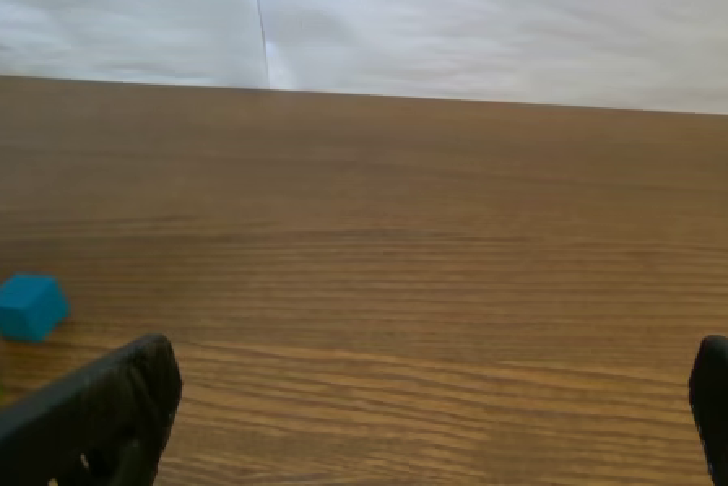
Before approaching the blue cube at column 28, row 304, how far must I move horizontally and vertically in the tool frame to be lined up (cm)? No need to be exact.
left 24 centimeters, down 12 centimeters
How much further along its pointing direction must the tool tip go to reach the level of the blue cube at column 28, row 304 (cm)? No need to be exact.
16 centimeters
